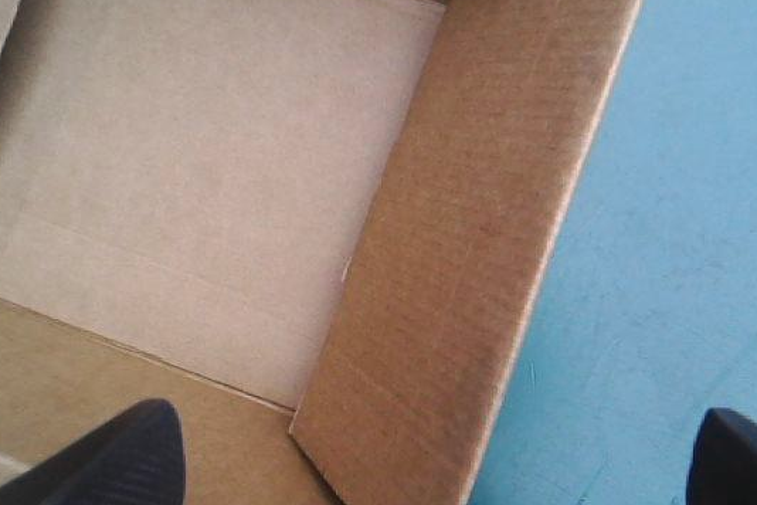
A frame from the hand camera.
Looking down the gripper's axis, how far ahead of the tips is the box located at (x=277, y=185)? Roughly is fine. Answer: 0.18 metres.
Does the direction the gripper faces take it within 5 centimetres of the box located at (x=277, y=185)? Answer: No.
